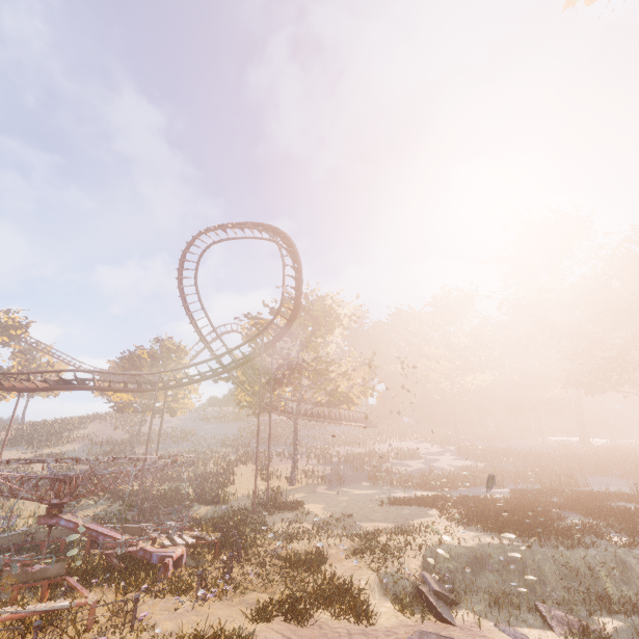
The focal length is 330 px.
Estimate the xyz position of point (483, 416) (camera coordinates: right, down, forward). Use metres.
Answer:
(38.56, 22.79, 77.44)

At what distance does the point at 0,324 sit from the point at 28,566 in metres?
53.8

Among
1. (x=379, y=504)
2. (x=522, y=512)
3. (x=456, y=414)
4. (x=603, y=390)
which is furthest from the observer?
(x=456, y=414)

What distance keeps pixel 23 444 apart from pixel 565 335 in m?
79.8

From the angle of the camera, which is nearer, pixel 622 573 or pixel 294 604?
pixel 294 604

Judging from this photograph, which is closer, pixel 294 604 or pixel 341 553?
pixel 294 604

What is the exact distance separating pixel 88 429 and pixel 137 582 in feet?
195

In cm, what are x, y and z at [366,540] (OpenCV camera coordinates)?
(205, 966, 1446)

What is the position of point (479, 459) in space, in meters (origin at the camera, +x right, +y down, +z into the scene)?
(20.10, 17.67, 41.43)

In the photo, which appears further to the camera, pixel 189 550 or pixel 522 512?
pixel 522 512

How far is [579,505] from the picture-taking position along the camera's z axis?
61.8 feet

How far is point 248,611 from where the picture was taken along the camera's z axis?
929 centimetres

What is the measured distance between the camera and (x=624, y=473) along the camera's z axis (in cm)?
3240

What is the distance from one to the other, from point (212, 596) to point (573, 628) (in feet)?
31.7

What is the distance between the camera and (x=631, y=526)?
13.5 m

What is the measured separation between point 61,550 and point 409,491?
24323 mm

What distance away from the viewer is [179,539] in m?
14.3

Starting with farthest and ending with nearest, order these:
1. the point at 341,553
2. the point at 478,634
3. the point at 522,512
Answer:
the point at 522,512 → the point at 341,553 → the point at 478,634

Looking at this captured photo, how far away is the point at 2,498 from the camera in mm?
28284

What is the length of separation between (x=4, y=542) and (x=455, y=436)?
57476 millimetres

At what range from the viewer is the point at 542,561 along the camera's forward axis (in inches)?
427

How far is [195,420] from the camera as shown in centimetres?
7095

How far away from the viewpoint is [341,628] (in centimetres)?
886
